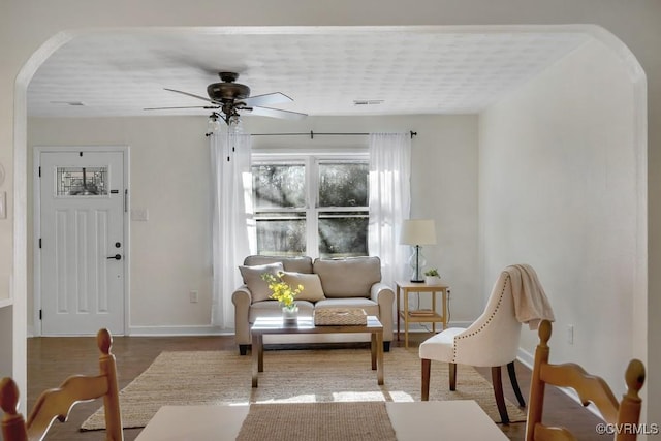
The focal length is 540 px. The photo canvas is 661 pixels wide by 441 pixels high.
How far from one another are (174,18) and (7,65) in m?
0.83

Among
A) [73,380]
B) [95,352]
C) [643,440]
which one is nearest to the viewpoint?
[73,380]

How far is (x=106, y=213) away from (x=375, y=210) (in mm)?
3032

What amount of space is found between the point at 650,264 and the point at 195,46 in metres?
3.02

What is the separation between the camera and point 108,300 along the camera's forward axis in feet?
19.9

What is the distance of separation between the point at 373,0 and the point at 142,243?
4.37 m

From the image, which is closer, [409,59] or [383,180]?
[409,59]

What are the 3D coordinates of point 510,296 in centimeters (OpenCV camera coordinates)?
(112, 47, 332)

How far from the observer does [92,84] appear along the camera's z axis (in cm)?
468

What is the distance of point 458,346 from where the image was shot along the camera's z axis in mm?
3451

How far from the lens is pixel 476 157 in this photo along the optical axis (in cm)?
614

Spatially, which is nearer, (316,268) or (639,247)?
(639,247)

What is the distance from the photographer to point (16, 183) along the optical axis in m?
2.63

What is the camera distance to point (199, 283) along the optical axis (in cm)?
609

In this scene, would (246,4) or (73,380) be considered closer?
(73,380)

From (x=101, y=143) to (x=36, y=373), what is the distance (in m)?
2.66

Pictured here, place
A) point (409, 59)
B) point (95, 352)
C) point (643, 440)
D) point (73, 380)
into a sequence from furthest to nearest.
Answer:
1. point (95, 352)
2. point (409, 59)
3. point (643, 440)
4. point (73, 380)

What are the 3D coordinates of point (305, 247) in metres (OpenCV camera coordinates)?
(-0.29, 0.31, 6.23)

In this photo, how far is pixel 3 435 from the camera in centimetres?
103

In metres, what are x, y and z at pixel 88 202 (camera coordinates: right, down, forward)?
(-2.74, -0.20, 6.07)

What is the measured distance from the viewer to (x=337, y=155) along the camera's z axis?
20.4 ft

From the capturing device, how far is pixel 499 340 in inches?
133

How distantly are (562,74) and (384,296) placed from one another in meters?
2.48
